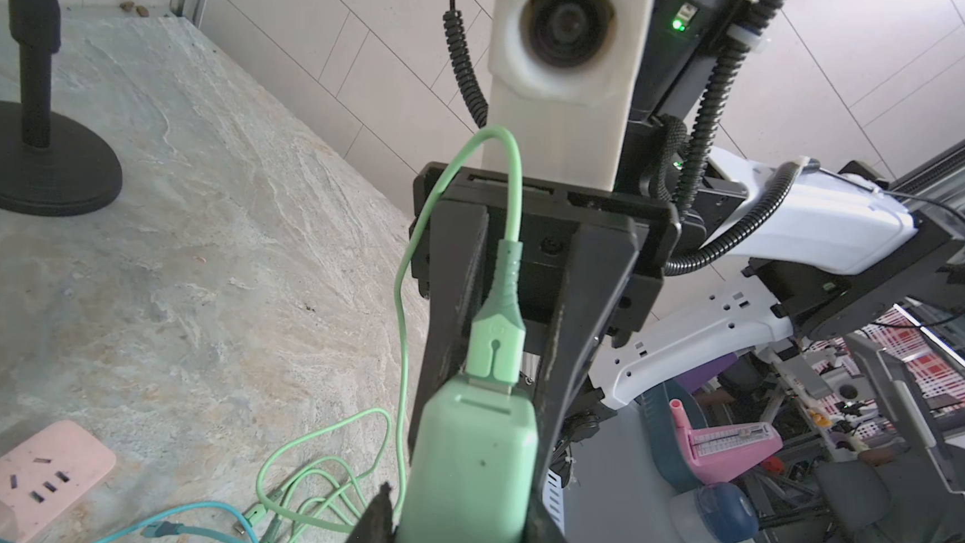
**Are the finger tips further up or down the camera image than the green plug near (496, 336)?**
Down

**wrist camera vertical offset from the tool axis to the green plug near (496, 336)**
1.6 inches up

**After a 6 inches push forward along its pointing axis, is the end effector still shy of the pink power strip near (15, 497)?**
No

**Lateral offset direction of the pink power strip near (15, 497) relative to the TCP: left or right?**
Left

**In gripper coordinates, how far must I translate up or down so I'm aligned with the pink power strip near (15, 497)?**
4.4 inches down

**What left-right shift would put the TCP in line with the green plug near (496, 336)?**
0.4 inches right

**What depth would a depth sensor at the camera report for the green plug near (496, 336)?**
3.4 inches

